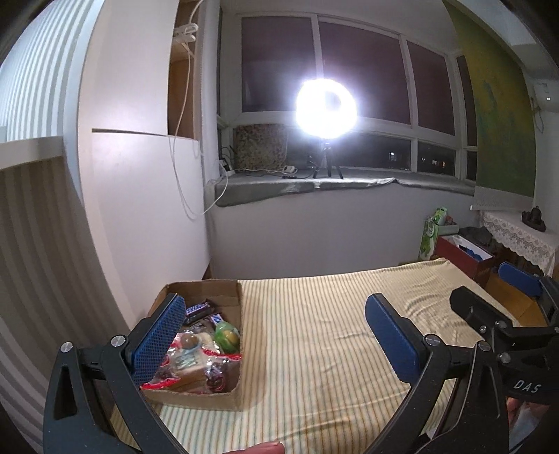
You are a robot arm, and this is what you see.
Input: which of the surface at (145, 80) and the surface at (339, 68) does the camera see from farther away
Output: The surface at (339, 68)
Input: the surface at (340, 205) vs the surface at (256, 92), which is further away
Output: The surface at (256, 92)
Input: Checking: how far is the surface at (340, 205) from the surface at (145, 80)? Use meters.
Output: 0.83 meters
